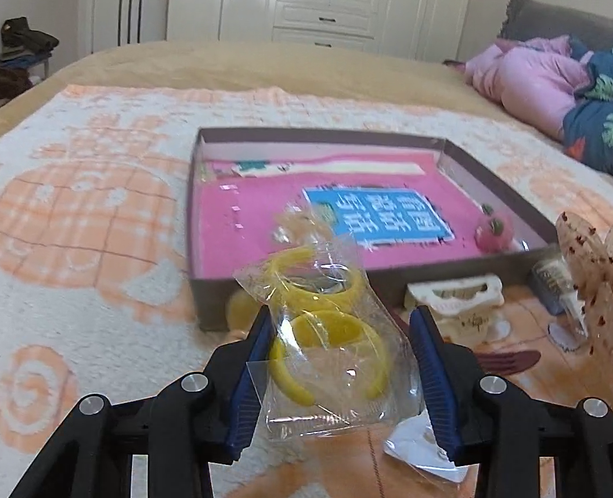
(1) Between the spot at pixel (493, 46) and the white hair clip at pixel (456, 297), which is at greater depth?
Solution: spot at pixel (493, 46)
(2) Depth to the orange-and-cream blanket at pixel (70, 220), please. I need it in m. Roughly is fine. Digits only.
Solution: 0.25
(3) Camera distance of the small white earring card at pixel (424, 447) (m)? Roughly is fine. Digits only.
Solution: 0.14
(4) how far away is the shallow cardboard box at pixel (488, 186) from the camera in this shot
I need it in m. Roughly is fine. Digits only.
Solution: 0.35
